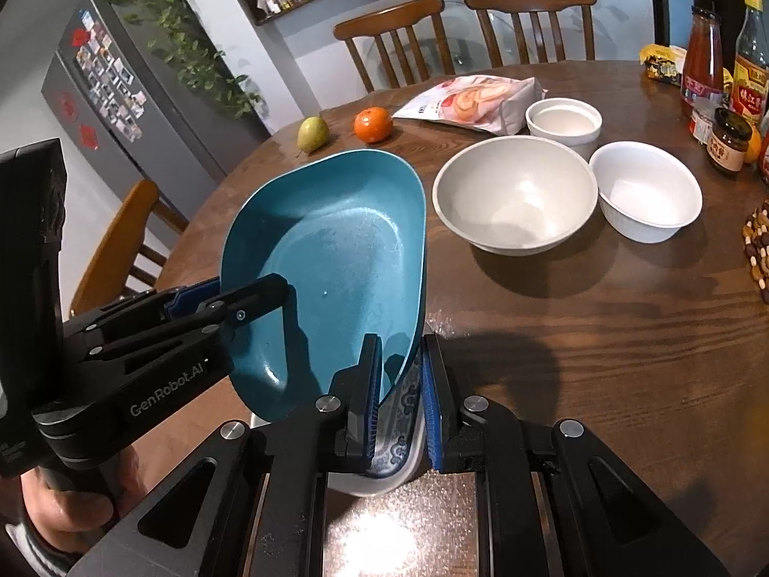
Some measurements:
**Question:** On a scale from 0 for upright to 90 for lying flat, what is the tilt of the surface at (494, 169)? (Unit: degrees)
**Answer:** 39 deg

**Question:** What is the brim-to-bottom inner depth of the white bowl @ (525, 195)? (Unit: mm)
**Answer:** 51 millimeters

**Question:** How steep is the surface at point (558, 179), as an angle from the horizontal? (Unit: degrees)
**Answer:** 56 deg

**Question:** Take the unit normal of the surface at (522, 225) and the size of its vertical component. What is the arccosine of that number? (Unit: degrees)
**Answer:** 7 deg

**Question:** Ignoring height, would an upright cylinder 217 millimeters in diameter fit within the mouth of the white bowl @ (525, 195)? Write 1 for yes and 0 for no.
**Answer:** 0

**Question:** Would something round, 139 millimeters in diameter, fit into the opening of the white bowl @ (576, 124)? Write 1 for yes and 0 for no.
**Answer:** 0

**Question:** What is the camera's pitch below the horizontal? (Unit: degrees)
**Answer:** 51 deg

